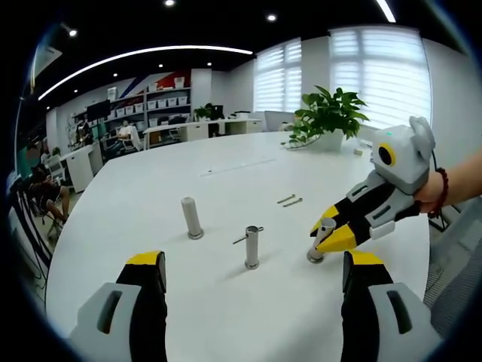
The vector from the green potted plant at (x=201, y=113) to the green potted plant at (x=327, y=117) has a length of three thousand sixty-one millimetres.
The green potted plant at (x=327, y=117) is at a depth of six hundred eighty-four millimetres.
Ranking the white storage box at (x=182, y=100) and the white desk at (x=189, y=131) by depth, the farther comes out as the white storage box.
